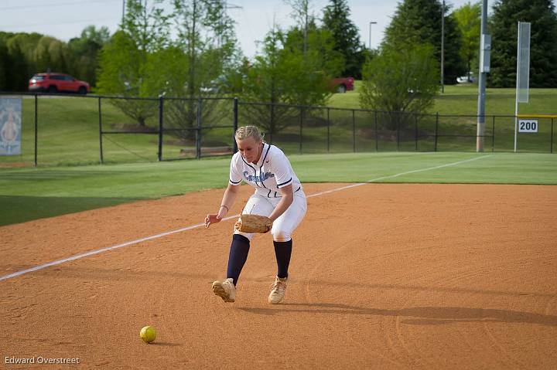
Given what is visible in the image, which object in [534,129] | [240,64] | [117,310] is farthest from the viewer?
[240,64]

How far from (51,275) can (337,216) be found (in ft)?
18.0

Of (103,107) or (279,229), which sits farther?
(103,107)

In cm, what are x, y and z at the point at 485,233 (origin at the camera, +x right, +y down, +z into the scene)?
(304, 72, 990)

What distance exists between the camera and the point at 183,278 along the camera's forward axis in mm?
7273

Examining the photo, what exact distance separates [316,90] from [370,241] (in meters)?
42.5

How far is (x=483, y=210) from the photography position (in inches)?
483

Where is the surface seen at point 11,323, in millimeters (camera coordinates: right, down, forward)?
(-2217, 1152, 5609)

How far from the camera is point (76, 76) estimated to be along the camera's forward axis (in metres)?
67.6

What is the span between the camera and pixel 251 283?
7.15 metres

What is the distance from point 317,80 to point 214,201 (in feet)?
128

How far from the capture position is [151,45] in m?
47.1

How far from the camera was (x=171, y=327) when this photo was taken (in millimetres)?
5512

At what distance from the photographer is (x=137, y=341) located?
204 inches

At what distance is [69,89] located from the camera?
55094 millimetres

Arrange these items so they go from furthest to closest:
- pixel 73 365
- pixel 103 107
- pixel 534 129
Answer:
pixel 103 107 > pixel 534 129 > pixel 73 365

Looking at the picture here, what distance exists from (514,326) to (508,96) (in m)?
68.6

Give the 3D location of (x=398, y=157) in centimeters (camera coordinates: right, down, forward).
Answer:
(541, -122, 3033)

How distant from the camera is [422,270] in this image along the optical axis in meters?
7.60

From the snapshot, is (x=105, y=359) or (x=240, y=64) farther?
(x=240, y=64)

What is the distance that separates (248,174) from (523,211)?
7445 mm

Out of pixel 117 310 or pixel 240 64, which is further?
pixel 240 64

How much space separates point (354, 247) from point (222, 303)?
3.06 metres
